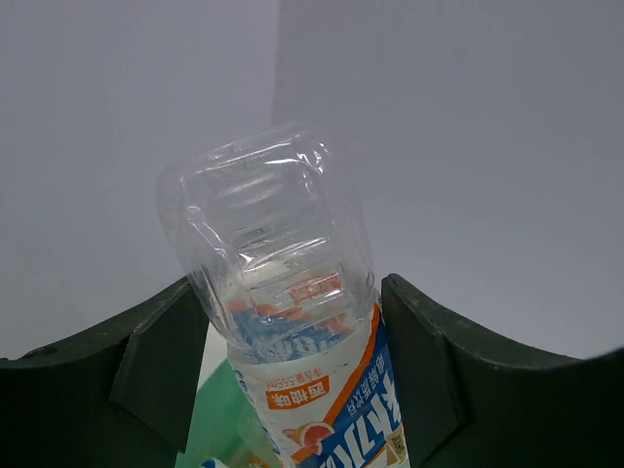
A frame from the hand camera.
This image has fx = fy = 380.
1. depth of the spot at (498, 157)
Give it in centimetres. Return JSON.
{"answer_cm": 45.6}
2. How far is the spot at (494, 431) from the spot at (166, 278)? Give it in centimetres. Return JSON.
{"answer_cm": 59.2}
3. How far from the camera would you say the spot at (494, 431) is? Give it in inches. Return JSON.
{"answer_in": 2.4}
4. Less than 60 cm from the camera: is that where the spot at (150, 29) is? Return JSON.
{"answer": true}
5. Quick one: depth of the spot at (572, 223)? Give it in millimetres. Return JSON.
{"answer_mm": 451}
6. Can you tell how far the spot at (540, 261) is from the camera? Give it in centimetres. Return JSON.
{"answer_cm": 49.8}
